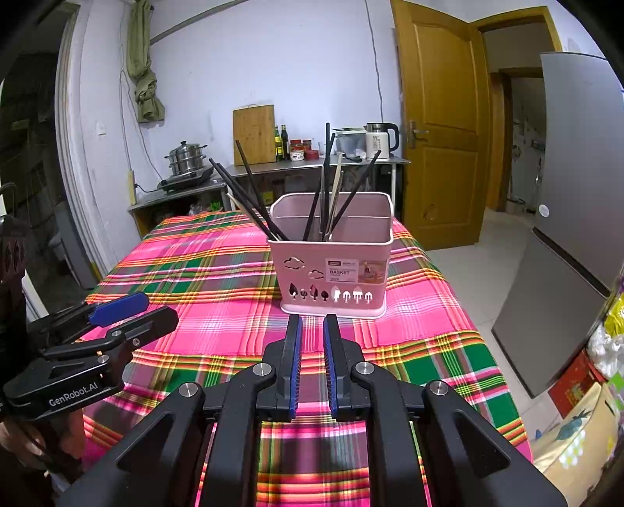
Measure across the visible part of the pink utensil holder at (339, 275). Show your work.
True size: about 13.8 cm
Edge pixels: (270, 249), (389, 256)
Size in the image = sqrt((389 - 270)^2 + (256 - 249)^2) = 119 px
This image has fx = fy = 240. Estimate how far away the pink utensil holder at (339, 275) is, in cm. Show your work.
Distance from the camera = focal length * true size / size in the image = 240 * 13.8 / 119 = 27.8 cm
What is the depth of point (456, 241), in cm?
174.4
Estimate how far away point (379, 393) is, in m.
0.064
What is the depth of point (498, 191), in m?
2.279
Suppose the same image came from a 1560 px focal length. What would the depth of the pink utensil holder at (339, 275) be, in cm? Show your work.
Distance from the camera = focal length * true size / size in the image = 1560 * 13.8 / 119 = 180.9 cm
